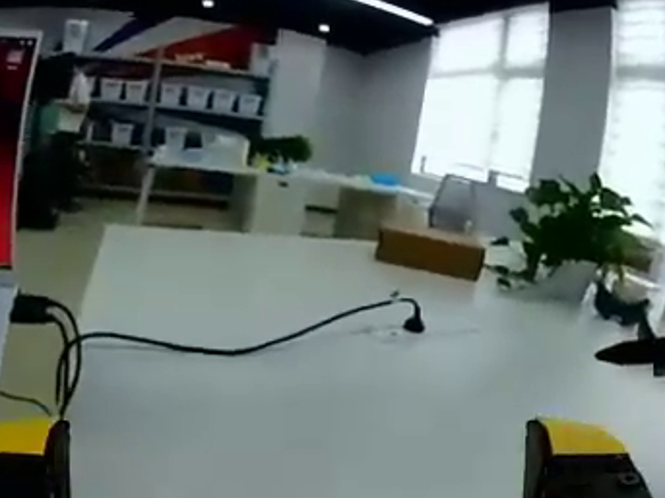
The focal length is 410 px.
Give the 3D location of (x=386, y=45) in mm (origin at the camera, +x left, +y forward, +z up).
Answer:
(-766, 5063, 2759)

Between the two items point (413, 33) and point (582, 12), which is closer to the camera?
point (582, 12)

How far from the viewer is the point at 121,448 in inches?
12.07

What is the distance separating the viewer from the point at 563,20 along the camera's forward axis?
2489 mm

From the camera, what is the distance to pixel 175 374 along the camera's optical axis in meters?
0.44

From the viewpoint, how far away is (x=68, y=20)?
13.838 feet

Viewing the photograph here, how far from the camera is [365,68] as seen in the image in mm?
5566

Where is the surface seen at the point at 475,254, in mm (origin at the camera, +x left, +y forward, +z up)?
(-389, 1065, -17)

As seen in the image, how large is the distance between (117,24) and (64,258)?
3996mm

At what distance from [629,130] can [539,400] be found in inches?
98.69

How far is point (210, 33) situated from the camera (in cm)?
501.8

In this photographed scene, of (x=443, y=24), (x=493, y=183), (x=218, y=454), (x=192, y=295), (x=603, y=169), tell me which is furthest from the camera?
(x=443, y=24)

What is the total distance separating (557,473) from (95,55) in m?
6.05

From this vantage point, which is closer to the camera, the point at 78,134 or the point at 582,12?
the point at 582,12

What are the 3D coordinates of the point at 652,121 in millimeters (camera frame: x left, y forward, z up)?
(-2070, 1931, 790)

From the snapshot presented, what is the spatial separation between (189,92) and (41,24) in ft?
8.38

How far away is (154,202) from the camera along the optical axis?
14.792 feet

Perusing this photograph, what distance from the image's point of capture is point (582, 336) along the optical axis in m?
0.78

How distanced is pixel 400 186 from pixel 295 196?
105.8cm

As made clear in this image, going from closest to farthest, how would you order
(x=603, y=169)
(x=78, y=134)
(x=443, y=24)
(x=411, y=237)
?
(x=411, y=237) < (x=603, y=169) < (x=78, y=134) < (x=443, y=24)

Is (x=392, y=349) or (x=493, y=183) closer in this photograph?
(x=392, y=349)

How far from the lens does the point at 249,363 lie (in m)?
0.51

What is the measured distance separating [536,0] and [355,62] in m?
3.21
